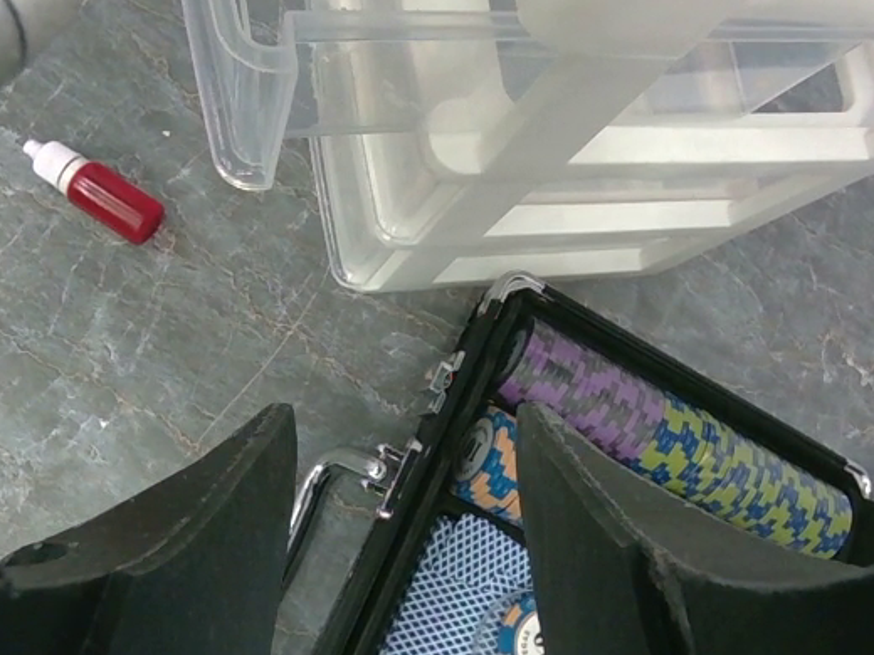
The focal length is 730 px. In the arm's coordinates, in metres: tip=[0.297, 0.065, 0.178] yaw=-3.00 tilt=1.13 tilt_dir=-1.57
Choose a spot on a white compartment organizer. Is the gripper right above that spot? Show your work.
White compartment organizer: pixel (552, 96)
Going straight down, the gripper lands at: (299, 459)
Error right in the picture ~ 0.030 m
Error up in the picture ~ 0.071 m
Picture right, in the arm's axes = (cos(yaw), sin(yaw)) = (cos(-3.00), sin(-3.00)) = (-0.990, -0.141)
Picture up, in the arm's axes = (-sin(yaw), cos(yaw)) = (0.141, -0.990)
Move = error right * picture right + error up * picture up = 0.030 * (-0.990, -0.141) + 0.071 * (0.141, -0.990) = (-0.020, -0.075) m
New position = tip + move = (0.297, 0.065) + (-0.020, -0.075) = (0.277, -0.010) m
Length of the move = sqrt((-0.020)**2 + (-0.075)**2) = 0.078 m
Lined up (within 0.02 m)? 0.078 >= 0.02, so no
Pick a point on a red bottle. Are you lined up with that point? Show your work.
Red bottle: pixel (93, 185)
Going straight down, the gripper lands at: (299, 459)
Error right in the picture ~ -0.089 m
Error up in the picture ~ 0.107 m
Picture right, in the arm's axes = (cos(yaw), sin(yaw)) = (cos(-3.00), sin(-3.00)) = (-0.990, -0.141)
Picture up, in the arm's axes = (-sin(yaw), cos(yaw)) = (0.141, -0.990)
Move = error right * picture right + error up * picture up = -0.089 * (-0.990, -0.141) + 0.107 * (0.141, -0.990) = (0.103, -0.093) m
New position = tip + move = (0.297, 0.065) + (0.103, -0.093) = (0.400, -0.028) m
Length of the move = sqrt(0.103**2 + (-0.093)**2) = 0.139 m
Lined up (within 0.02 m)? 0.139 >= 0.02, so no
